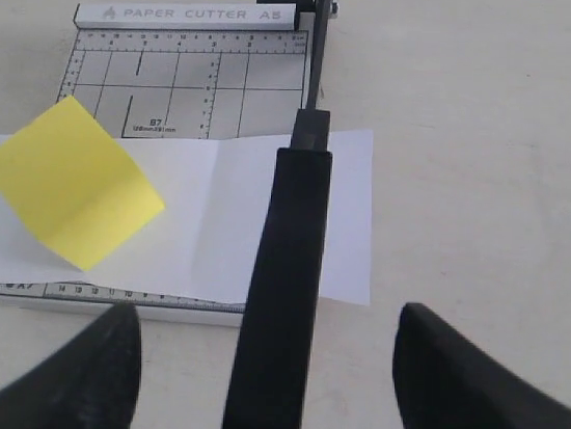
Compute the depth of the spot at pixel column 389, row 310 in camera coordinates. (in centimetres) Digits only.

31.6

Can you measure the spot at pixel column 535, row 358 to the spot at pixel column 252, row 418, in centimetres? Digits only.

24.0

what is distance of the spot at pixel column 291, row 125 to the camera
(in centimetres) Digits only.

32.7

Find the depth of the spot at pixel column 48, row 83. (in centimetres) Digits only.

40.5

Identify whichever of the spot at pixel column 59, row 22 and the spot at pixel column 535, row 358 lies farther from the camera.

spot at pixel column 59, row 22

